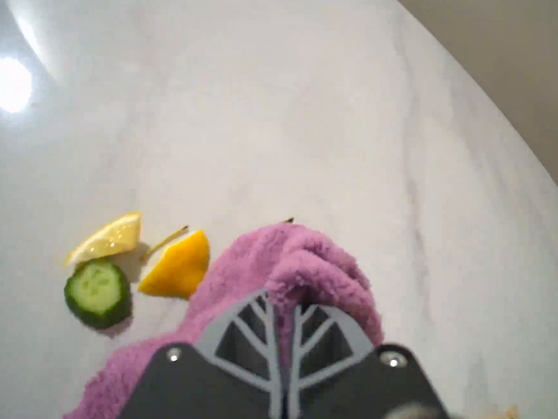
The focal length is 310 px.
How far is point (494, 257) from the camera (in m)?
0.303
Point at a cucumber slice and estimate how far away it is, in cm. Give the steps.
Position in the image: (96, 292)
Edges: (67, 307), (129, 282)
Size in pixels = sqrt((129 - 67)^2 + (307 - 282)^2) = 67 px
Real size: about 2.7 cm
Distance = focal length * real size / size in pixels = 310 * 2.7 / 67 = 12.5 cm
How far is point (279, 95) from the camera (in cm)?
25.6
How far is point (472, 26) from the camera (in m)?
0.688
